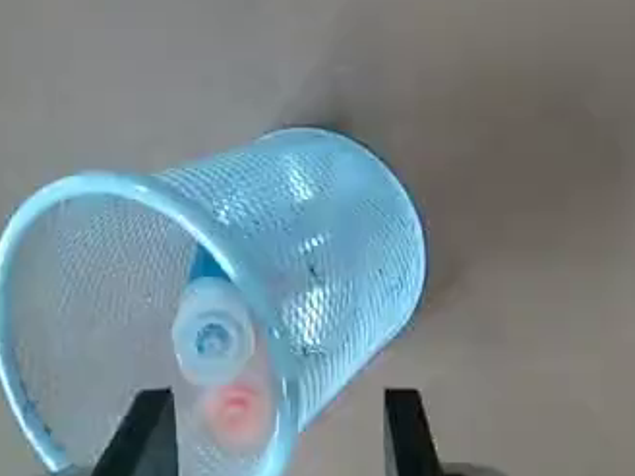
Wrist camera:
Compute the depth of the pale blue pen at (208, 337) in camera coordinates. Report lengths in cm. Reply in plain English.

Measured from the camera, the pale blue pen at (208, 337) is 16.7 cm away.

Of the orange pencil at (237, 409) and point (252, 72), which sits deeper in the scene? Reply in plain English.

Of the orange pencil at (237, 409) and point (252, 72), the one farther from the camera is point (252, 72).

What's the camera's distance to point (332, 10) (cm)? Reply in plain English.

The camera is separated from point (332, 10) by 23.1 cm.

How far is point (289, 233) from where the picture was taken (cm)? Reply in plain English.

Measured from the camera, point (289, 233) is 17.9 cm away.

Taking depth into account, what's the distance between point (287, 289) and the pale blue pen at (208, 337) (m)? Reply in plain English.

As the crow flies, point (287, 289) to the pale blue pen at (208, 337) is 0.020 m.

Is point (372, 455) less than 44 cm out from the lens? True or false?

True

